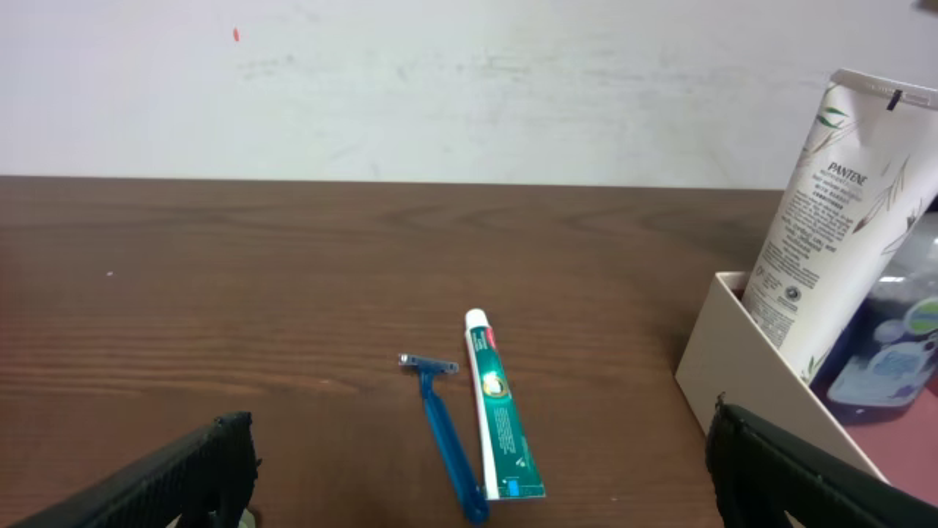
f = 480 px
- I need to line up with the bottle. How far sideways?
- right by 236 mm
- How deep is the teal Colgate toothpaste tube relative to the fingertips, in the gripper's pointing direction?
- 116 mm
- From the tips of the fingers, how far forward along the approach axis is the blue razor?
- 199 mm
